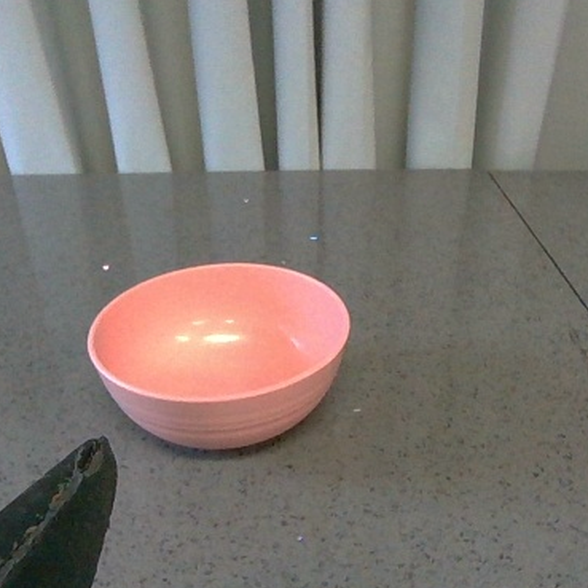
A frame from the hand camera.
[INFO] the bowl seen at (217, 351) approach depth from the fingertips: 0.253 meters
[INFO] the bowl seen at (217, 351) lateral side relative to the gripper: left
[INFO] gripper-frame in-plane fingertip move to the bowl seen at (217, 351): 0.060 meters left, then 0.151 meters down
